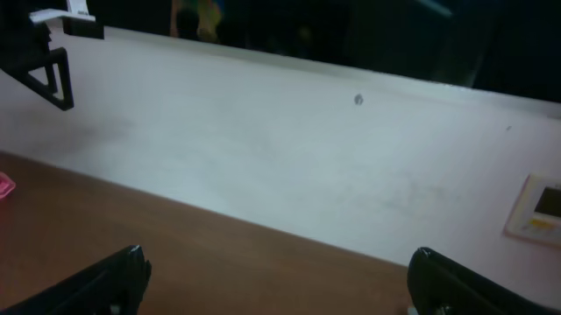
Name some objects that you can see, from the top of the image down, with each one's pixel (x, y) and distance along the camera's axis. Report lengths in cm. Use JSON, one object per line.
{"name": "black metal bracket", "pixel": [59, 56], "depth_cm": 33.9}
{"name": "white digital thermostat", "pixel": [536, 216], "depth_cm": 54.7}

